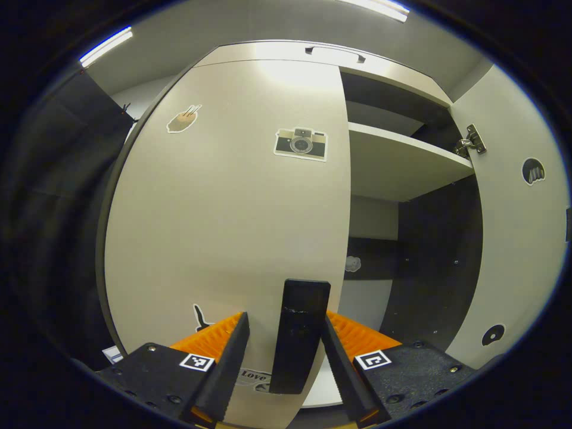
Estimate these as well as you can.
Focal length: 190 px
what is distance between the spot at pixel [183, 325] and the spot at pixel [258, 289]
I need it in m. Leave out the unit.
0.096
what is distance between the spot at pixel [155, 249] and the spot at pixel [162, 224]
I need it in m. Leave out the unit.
0.031
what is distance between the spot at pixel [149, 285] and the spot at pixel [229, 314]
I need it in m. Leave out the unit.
0.091
